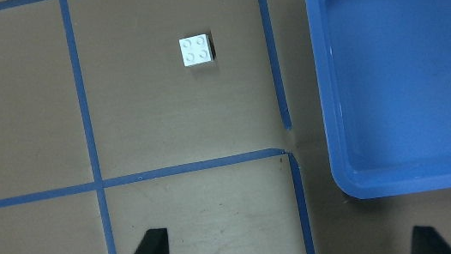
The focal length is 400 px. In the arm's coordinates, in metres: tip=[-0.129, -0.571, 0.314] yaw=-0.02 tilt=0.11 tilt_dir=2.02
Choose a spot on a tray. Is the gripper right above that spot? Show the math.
Tray: pixel (422, 32)
Spot straight below the gripper: (285, 135)
Gap right in the image ≈ 0.163 m
Gap up in the image ≈ 0.121 m
Image right, in the arm's axes = (cos(yaw), sin(yaw)) = (cos(-0.02), sin(-0.02)) = (1.000, -0.020)
Image up, in the arm's axes = (-sin(yaw), cos(yaw)) = (0.020, 1.000)
Move = gap right × image right + gap up × image up = 0.163 × (1.000, -0.020) + 0.121 × (0.020, 1.000) = (0.165, 0.118) m
Goal = tip + move = (-0.129, -0.571) + (0.165, 0.118) = (0.036, -0.453) m
Length of the move = √(0.165² + 0.118²) = 0.203 m
Lined up (within 0.02 m)? 0.203 ≥ 0.02, so no
